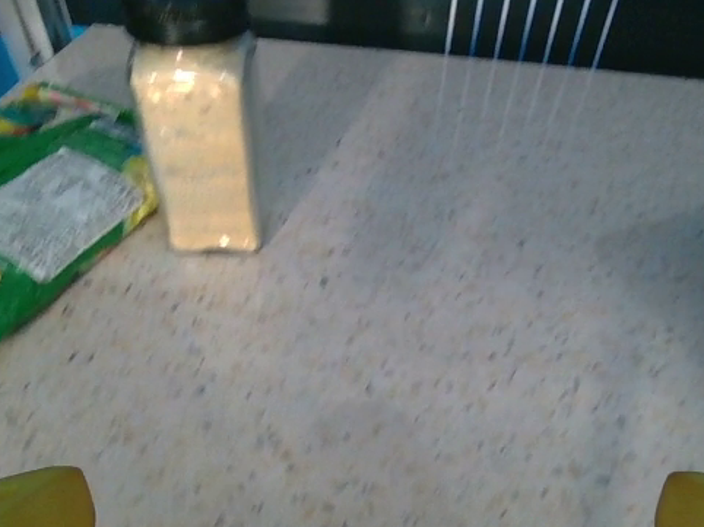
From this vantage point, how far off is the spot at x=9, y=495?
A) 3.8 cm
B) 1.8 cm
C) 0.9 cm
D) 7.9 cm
D
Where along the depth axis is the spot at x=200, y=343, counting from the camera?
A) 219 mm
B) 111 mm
A
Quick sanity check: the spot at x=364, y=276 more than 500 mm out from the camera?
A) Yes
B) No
B
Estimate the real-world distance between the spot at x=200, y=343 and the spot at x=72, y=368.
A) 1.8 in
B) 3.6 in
A
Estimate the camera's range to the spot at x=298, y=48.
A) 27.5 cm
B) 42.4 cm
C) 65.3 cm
B
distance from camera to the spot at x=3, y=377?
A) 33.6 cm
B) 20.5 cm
B
